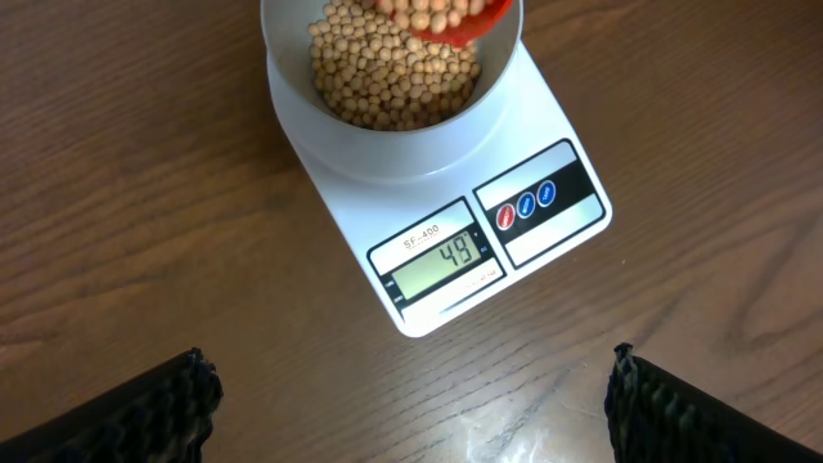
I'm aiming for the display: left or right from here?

right

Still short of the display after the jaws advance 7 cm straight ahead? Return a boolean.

True

